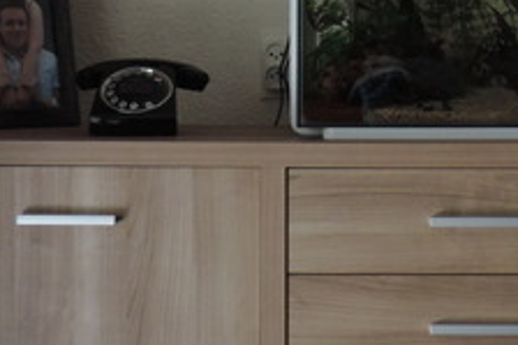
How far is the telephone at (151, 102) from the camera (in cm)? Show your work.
Edge pixels: (76, 80), (210, 80)
Real size across the view ≈ 22.9 cm
Size in pixels = 210 - 76 = 134 px
Focal length ≈ 1710 px
Depth = focal length * real size / size in pixels = 1710 * 22.9 / 134 = 292.2 cm
